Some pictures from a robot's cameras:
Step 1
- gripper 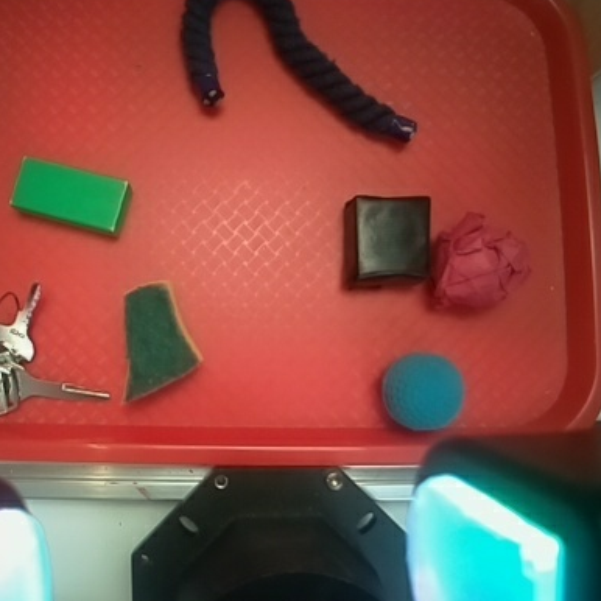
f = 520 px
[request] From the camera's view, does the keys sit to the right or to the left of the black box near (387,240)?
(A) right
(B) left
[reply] B
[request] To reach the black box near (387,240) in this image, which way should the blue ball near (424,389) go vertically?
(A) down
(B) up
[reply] B
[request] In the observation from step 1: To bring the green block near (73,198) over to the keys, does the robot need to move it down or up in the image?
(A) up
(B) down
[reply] B
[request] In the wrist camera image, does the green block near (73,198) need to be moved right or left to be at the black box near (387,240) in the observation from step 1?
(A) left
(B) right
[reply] B
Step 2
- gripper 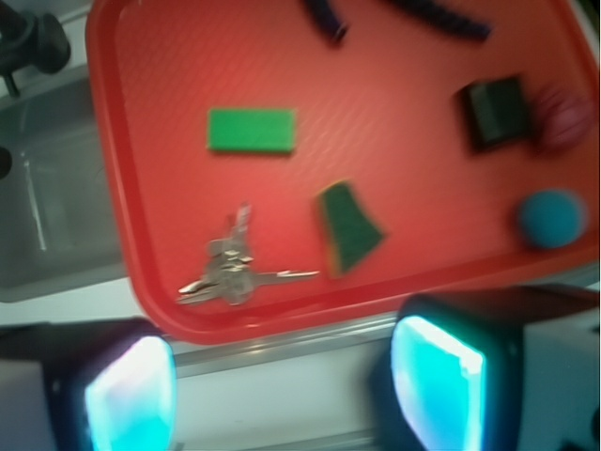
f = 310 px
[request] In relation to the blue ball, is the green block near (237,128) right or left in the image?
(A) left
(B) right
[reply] A
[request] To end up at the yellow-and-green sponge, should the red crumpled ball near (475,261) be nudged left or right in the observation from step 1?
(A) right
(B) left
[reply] B
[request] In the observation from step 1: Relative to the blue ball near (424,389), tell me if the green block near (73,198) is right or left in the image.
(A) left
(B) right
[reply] A
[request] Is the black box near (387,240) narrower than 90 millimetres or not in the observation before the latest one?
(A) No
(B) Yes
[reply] B
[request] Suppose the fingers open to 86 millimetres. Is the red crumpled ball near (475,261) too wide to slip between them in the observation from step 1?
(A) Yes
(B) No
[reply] B
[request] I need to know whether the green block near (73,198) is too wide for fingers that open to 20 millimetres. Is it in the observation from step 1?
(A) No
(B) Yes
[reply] B
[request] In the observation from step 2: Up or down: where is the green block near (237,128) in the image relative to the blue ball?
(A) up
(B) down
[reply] A
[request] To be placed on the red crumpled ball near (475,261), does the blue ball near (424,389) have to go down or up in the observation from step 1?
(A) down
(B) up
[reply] B
